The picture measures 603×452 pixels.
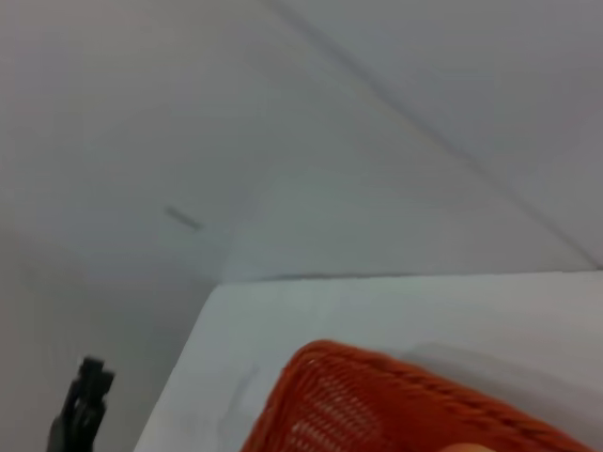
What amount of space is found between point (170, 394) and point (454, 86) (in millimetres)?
595

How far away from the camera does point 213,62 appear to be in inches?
13.76

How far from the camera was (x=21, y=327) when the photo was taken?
0.919 meters

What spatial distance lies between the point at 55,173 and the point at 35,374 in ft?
1.385

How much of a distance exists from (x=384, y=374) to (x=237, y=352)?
0.327 m

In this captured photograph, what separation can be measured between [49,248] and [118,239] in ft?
0.527

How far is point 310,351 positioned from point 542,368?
15.7cm

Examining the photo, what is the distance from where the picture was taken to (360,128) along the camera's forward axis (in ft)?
1.142

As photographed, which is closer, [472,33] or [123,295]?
[472,33]

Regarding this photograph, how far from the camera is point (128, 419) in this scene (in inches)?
40.58

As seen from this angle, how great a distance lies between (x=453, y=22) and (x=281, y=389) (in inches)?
12.03

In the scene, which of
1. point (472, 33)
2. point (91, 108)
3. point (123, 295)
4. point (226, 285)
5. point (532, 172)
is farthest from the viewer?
point (123, 295)

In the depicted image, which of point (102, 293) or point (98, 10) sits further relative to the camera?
point (102, 293)

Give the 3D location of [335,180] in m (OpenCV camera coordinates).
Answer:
(0.022, -0.030, 0.417)

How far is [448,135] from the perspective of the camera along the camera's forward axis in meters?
0.321

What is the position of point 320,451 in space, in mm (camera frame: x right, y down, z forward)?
(13, 162, 471)

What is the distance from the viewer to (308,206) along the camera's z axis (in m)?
0.473

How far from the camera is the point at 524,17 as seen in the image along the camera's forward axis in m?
0.236

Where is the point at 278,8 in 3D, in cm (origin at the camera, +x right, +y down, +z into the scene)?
(-1.0, -9.7, 28.6)

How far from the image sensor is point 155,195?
0.585 meters

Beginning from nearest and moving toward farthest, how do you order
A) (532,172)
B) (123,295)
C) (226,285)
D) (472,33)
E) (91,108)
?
(472,33) → (532,172) → (91,108) → (226,285) → (123,295)

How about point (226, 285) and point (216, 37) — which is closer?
point (216, 37)

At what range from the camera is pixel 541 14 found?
0.232 meters
